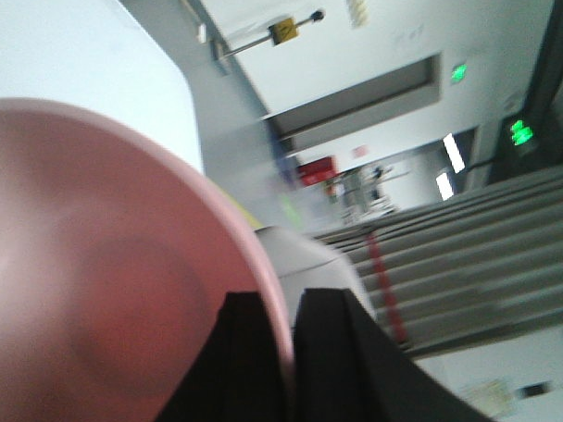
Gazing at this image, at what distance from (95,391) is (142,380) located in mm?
16

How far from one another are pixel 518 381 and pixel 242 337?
2.752m

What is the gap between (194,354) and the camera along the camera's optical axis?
6.19 inches

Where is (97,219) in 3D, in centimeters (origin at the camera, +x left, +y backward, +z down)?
(6.3, -15.8, 0.3)

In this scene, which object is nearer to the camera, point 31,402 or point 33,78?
point 31,402

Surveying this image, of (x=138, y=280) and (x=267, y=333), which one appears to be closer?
(x=267, y=333)

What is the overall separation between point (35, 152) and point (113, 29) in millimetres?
544

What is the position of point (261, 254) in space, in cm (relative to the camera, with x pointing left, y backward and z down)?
(0.5, -10.3, 1.0)

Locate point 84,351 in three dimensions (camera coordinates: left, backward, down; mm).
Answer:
(71, -167, 51)

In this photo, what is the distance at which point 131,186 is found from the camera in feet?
0.473

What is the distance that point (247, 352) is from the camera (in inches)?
3.72

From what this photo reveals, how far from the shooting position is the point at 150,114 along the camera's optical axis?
63.7cm

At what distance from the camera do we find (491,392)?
2.412m

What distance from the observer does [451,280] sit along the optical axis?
306.1 centimetres

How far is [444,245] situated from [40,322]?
3203 millimetres

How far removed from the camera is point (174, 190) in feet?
0.443

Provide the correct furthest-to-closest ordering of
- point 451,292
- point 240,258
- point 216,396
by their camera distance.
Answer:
point 451,292 > point 240,258 > point 216,396

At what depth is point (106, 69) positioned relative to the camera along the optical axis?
55.5cm

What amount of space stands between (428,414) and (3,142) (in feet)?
0.412

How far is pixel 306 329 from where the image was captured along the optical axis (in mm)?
100

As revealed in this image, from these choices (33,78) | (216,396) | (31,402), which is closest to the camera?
(216,396)

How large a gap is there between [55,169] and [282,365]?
94 mm

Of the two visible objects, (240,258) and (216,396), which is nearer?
(216,396)
